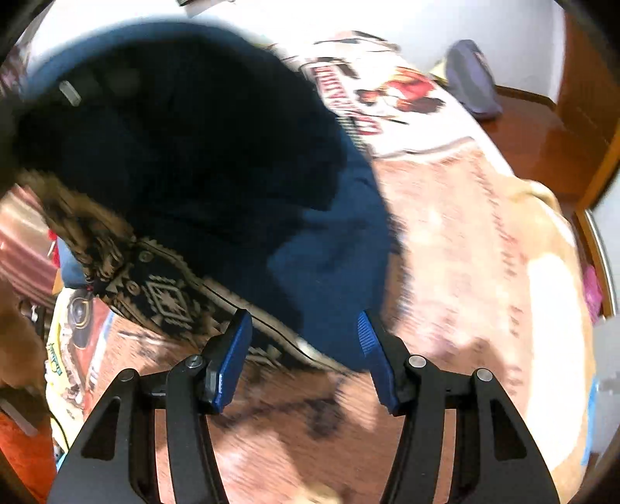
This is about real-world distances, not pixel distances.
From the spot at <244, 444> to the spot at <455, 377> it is 16 centimetres.
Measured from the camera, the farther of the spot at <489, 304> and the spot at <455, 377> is the spot at <489, 304>.
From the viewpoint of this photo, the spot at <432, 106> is 28 centimetres away.
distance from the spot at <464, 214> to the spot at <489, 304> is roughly 8 centimetres
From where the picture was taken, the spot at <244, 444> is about 14 centimetres away.
